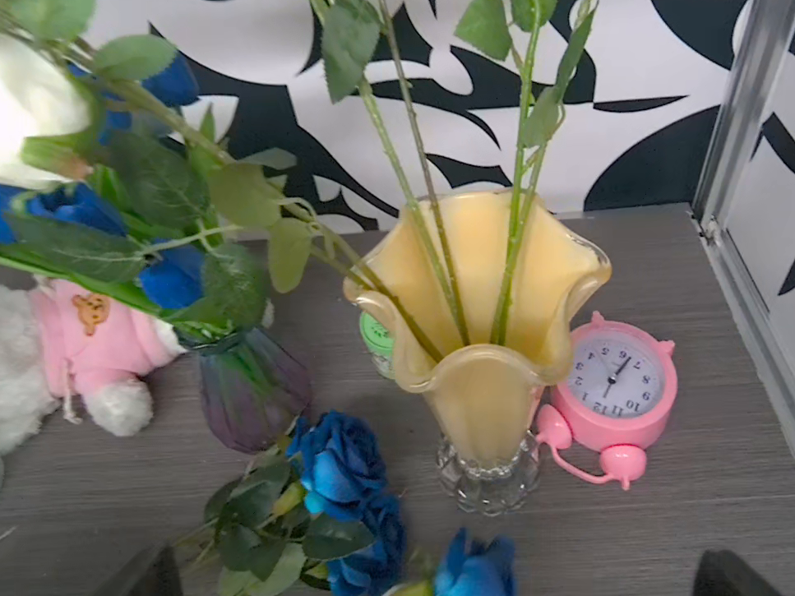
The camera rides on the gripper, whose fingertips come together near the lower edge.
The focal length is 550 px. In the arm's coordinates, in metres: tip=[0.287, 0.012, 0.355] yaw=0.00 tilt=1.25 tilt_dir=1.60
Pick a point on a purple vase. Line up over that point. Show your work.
Purple vase: at (254, 385)
Spot straight below the gripper: below the image
Gap right in the image ~ -0.193 m
Gap up in the image ~ 0.215 m
Image right, in the arm's axes = (cos(yaw), sin(yaw)) = (cos(0.00), sin(0.00)) = (1.000, 0.000)
Image up, in the arm's axes = (-sin(yaw), cos(yaw)) = (0.000, 1.000)
Move = gap right * image right + gap up * image up = -0.193 * (1.000, 0.000) + 0.215 * (0.000, 1.000) = (-0.193, 0.215) m
Target = tip + move = (0.287, 0.012) + (-0.193, 0.215) = (0.094, 0.227) m
Distance to move = sqrt((-0.193)**2 + 0.215**2) = 0.289 m
Lined up before moving (within 0.02 m)? 0.289 >= 0.02, so no
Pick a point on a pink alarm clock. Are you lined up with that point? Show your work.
Pink alarm clock: at (616, 377)
Spot straight below the gripper: below the image
Gap right in the image ~ 0.101 m
Gap up in the image ~ 0.242 m
Image right, in the arm's axes = (cos(yaw), sin(yaw)) = (cos(0.00), sin(0.00)) = (1.000, 0.000)
Image up, in the arm's axes = (-sin(yaw), cos(yaw)) = (0.000, 1.000)
Move = gap right * image right + gap up * image up = 0.101 * (1.000, 0.000) + 0.242 * (0.000, 1.000) = (0.101, 0.242) m
Target = tip + move = (0.287, 0.012) + (0.101, 0.242) = (0.388, 0.254) m
Distance to move = sqrt(0.101**2 + 0.242**2) = 0.262 m
Lined up (within 0.02 m)? 0.262 >= 0.02, so no
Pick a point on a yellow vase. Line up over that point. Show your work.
Yellow vase: at (485, 364)
Spot straight below the gripper: below the image
Gap right in the image ~ -0.001 m
Gap up in the image ~ 0.130 m
Image right, in the arm's axes = (cos(yaw), sin(yaw)) = (cos(0.00), sin(0.00)) = (1.000, 0.000)
Image up, in the arm's axes = (-sin(yaw), cos(yaw)) = (0.000, 1.000)
Move = gap right * image right + gap up * image up = -0.001 * (1.000, 0.000) + 0.130 * (0.000, 1.000) = (-0.001, 0.130) m
Target = tip + move = (0.287, 0.012) + (-0.001, 0.130) = (0.286, 0.142) m
Distance to move = sqrt((-0.001)**2 + 0.130**2) = 0.130 m
Lined up before moving (within 0.02 m)? 0.130 >= 0.02, so no
